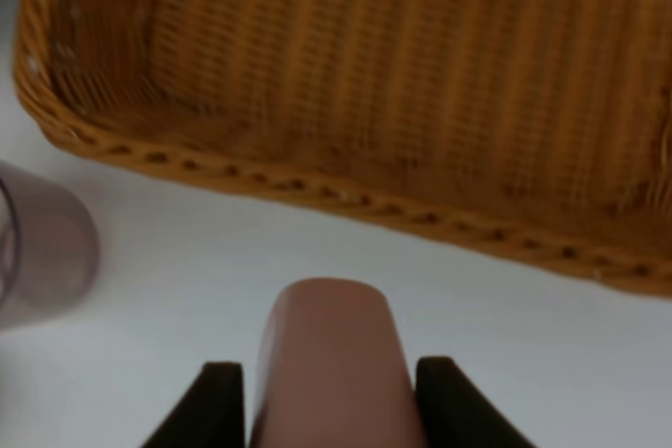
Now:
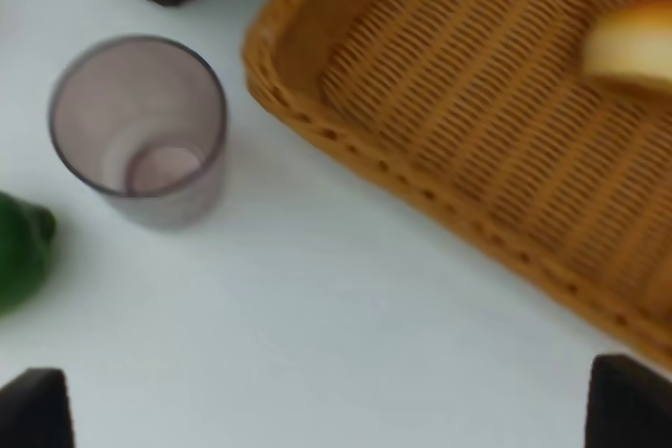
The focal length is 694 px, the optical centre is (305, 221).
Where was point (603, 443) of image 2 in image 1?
on the gripper
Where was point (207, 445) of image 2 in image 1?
out of view
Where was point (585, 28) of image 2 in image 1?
out of view
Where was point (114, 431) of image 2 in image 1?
out of view
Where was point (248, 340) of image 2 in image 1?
hidden
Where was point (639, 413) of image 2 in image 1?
on the gripper
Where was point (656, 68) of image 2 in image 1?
out of view
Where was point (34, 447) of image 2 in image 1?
on the gripper
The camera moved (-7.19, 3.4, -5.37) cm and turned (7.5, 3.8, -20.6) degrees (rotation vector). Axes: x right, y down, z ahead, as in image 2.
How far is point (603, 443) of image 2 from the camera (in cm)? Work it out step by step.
Match in image 1: it moves with the camera, so can't triangulate
Depth by eye ≈ 11.3 cm
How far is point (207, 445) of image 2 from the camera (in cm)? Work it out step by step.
Match in image 1: out of view, so can't triangulate
Depth by eye ≈ 35.4 cm
